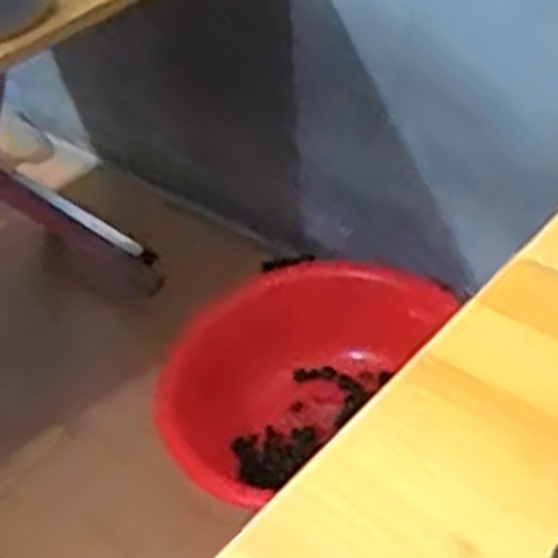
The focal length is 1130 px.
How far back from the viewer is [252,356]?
117.1 cm

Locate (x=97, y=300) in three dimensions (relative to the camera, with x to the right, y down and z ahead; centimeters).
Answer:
(-21.7, 2.4, 138.3)

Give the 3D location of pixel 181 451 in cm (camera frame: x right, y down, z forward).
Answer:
(-9.5, 17.0, 115.7)

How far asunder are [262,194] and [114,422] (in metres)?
0.576

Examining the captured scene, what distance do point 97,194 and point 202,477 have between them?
26.30 inches

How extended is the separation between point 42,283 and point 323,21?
0.452 meters

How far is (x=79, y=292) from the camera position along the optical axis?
136.8cm

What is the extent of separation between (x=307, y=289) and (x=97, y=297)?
0.308 metres

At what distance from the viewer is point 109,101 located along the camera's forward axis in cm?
160.1

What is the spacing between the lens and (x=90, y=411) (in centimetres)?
133.8

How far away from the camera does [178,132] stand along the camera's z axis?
1.681m

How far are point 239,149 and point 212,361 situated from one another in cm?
64.0

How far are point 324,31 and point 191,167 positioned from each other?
582mm

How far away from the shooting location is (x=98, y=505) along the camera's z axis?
1.382m

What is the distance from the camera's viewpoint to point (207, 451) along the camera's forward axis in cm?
117.8

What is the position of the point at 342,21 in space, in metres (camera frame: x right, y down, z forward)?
(0.064, -0.262, 1.136)

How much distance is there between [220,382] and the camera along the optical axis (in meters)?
1.163

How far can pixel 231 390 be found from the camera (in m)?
1.170
